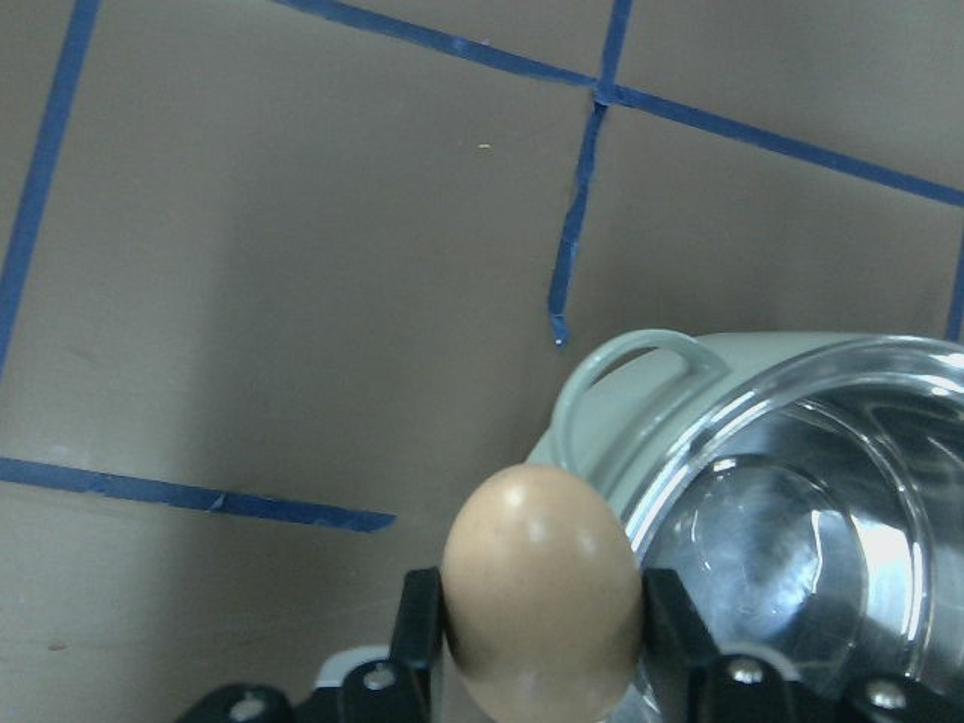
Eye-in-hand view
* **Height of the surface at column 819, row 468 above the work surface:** 4.4 cm
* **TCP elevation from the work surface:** 18.4 cm
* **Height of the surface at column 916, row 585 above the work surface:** 5.6 cm
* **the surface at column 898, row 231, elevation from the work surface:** 0.0 cm
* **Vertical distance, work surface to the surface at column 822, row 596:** 3.5 cm
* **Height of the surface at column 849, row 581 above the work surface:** 3.9 cm
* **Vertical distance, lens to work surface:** 33.9 cm
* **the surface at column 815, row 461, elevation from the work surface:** 4.6 cm
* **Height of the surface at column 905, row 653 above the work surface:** 5.4 cm
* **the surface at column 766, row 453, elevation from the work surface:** 4.0 cm
